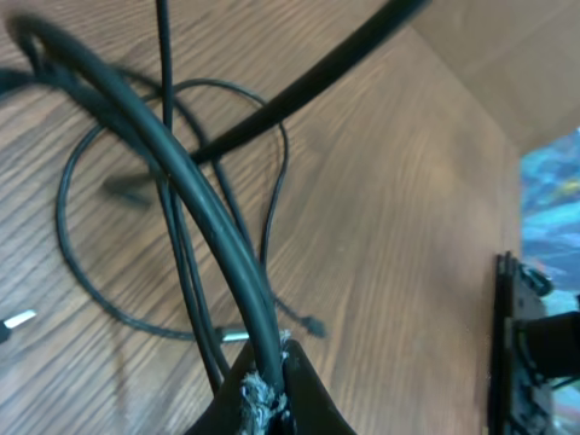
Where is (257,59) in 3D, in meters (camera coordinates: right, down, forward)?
(-0.036, -0.174, 0.431)

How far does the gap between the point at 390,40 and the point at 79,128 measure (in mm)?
589

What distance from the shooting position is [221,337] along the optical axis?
262 millimetres

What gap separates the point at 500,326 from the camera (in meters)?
0.468

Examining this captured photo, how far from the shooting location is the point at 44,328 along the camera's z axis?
207mm

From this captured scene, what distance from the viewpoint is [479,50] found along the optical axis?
30.61 inches

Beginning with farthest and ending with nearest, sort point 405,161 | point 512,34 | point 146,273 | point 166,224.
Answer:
point 512,34 → point 405,161 → point 166,224 → point 146,273

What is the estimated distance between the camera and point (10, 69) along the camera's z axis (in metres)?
0.258

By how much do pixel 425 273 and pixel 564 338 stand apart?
0.140 metres

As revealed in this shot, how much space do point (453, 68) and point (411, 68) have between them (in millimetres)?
182

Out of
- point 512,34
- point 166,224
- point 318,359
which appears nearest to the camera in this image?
point 166,224

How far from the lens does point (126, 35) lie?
0.333 meters

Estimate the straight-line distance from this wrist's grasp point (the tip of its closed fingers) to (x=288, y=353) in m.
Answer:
0.015

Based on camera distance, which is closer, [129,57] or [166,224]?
[166,224]

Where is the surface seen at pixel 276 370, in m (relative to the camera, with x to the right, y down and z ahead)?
(-0.003, 0.028, 0.071)

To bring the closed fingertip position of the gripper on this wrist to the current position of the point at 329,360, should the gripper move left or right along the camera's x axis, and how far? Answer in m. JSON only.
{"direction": "right", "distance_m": 0.035}

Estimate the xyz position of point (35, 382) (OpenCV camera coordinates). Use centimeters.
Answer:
(-13.0, 8.4, 19.5)

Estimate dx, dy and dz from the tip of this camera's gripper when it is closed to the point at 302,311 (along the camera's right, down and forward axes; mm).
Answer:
(14, 42, 222)

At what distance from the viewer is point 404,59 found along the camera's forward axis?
0.688 metres

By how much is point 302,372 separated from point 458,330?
0.415 m

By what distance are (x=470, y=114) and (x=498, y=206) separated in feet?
0.712

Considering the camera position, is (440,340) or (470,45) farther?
(470,45)

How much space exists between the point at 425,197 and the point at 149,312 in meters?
0.391

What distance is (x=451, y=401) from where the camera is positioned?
1.236 ft

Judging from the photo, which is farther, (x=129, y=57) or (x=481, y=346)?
(x=481, y=346)

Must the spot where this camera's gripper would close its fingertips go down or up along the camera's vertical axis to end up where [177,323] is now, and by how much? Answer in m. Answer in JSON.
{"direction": "down", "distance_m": 0.035}

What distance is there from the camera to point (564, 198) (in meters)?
0.926
